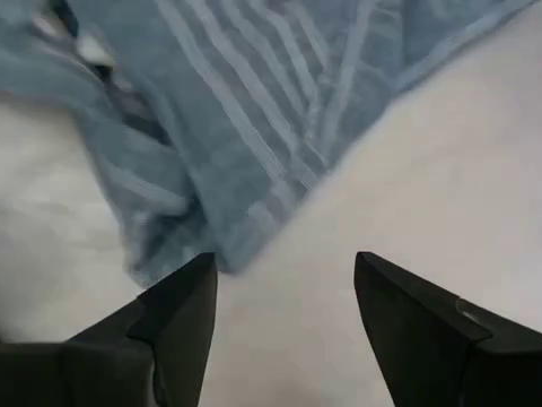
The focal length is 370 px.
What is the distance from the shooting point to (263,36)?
20.4 cm

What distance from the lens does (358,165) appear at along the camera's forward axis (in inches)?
9.24

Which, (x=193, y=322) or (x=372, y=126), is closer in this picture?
(x=193, y=322)

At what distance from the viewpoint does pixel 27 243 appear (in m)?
0.20

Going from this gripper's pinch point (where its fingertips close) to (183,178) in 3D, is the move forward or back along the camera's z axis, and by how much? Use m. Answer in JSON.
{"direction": "forward", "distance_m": 0.088}

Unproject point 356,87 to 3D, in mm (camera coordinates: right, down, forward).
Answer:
(48, -66, 212)

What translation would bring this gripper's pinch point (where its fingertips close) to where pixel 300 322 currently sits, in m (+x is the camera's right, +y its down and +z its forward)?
(0.014, 0.054, 0.118)

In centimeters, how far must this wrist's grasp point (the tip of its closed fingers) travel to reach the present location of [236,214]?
9.3

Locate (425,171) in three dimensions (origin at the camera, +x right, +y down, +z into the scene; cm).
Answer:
(10.0, -2.1, 24.3)

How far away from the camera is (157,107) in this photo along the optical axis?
193 millimetres

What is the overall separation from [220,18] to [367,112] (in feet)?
0.32

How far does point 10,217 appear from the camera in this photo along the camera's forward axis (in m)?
0.20

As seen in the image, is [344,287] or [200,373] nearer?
[200,373]

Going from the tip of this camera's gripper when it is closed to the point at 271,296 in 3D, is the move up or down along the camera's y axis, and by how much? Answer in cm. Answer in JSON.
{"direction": "down", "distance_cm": 3.7}

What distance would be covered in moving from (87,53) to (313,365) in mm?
224

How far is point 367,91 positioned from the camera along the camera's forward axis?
0.702 ft

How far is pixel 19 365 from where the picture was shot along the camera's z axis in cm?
3.4

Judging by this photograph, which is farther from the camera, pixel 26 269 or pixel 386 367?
pixel 26 269

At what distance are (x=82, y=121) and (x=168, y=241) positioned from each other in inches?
3.16

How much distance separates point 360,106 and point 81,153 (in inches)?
6.31

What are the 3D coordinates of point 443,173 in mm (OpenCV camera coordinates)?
(112, -20, 245)

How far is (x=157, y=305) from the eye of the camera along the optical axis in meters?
0.07

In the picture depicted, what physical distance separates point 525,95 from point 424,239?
12.1 centimetres

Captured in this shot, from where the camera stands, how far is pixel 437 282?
24.4cm

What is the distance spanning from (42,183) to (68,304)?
0.231 feet
